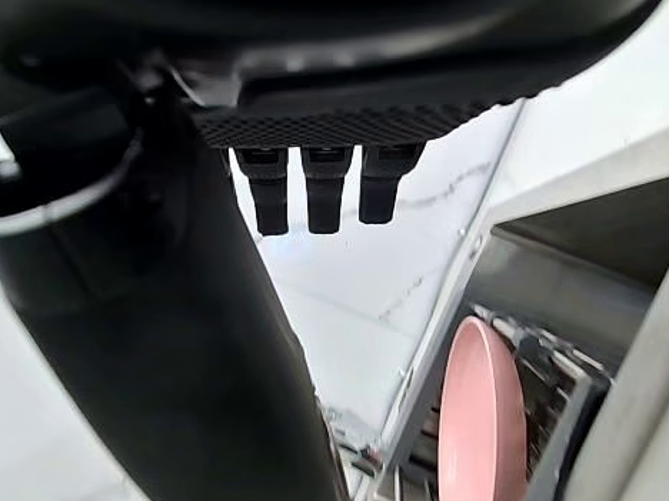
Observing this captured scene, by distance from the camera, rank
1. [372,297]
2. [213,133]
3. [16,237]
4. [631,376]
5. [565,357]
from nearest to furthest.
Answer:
[16,237], [213,133], [631,376], [565,357], [372,297]

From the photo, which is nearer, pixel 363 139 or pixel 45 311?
pixel 45 311

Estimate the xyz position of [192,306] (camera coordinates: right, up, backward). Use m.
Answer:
(-0.018, -0.007, -0.054)

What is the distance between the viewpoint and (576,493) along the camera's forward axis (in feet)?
0.411

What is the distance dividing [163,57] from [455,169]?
0.572m

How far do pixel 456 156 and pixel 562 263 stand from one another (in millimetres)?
224

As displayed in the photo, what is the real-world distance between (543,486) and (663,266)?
20.6 cm

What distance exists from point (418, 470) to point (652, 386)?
37.5 cm

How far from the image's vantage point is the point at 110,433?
0.187 ft

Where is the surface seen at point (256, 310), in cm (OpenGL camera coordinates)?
(-1.1, -0.9, -6.2)

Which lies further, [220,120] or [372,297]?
[372,297]

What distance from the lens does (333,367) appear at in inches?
24.09

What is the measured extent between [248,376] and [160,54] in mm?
43

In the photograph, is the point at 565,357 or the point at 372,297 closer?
the point at 565,357

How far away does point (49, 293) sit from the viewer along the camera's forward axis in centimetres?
4.7

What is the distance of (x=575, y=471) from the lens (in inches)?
5.11

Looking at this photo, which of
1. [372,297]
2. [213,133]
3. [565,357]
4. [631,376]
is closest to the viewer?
[213,133]

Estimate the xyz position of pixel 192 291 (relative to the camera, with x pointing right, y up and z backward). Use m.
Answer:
(-0.018, -0.005, -0.053)

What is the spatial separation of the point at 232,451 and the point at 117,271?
0.108 feet

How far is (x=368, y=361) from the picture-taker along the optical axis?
1.984ft

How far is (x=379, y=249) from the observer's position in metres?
0.600

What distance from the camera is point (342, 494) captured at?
0.286ft

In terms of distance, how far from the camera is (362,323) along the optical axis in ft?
1.985
